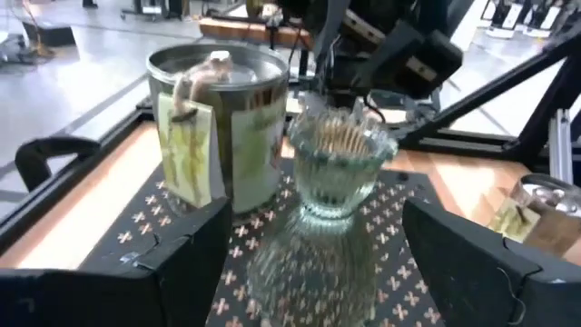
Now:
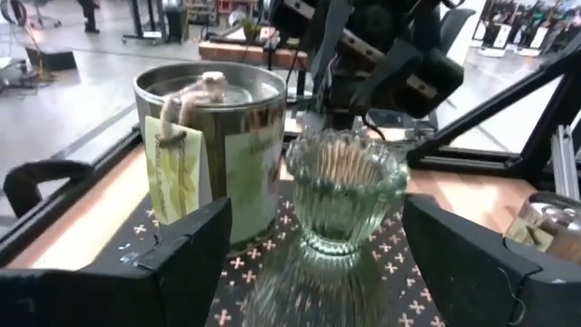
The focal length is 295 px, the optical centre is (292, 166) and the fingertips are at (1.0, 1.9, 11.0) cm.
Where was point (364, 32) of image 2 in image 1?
[367, 13]
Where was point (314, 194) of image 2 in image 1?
[312, 165]
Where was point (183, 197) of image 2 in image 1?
[194, 168]
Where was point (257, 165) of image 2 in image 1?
[261, 141]
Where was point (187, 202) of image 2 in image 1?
[198, 173]
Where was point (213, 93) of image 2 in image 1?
[220, 72]
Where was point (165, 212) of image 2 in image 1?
[177, 181]
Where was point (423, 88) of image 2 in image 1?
[422, 71]
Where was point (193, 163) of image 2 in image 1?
[204, 136]
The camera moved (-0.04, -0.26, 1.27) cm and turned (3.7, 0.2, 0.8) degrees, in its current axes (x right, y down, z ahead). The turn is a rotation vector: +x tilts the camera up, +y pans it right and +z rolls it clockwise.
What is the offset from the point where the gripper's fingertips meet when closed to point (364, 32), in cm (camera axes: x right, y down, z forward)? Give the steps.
In image 1: (367, 13)
Lens distortion: small
Corrected for the turn = (367, 13) rotated by (-3.7, -0.2, -0.8) degrees = (362, 36)
Disparity in y = 36 − 32 = 4 px, too small to triangulate
Depth by eye ≈ 27.8 cm
Right of the camera = (x − centre x) × depth / focal length = (364 − 292) × 27.8 / 295 = 6.8 cm
Down from the camera = (y − centre y) × depth / focal length = (32 − 166) × 27.8 / 295 = -12.6 cm
Offset = (right, down, depth) − fingertips = (6.8, -12.6, 27.8) − (1.0, 1.9, 11.0) = (5.8, -14.5, 16.8) cm
Would closing now pinch that exact spot? no
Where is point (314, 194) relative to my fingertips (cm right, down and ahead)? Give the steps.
In image 1: (312, 165)
Lens distortion: small
Corrected for the turn = (312, 165) rotated by (-3.7, -0.2, -0.8) degrees = (311, 184)
Disparity in y = 184 − 194 = -10 px
Pixels from centre = 184 − 166 = 18 px
Depth = (focal length × move down − pixels from centre × move ahead) / disparity = (295 × (-0.26) − 18 × 1.27) / (-10) = (-76.7 − 22.86) / (-10) = -99.56 / (-10) = 10.0 cm
Right of the camera = (x − centre x) × depth / focal length = (314 − 292) × 10.0 / 295 = 0.7 cm
Down from the camera = (y − centre y) × depth / focal length = (194 − 166) × 10.0 / 295 = 0.9 cm
Offset = (right, down, depth) − fingertips = (0.7, 0.9, 10.0) − (1.0, 1.9, 11.0) = (-0.3, -1.0, -1.0) cm
Would closing now pinch that exact spot? maybe
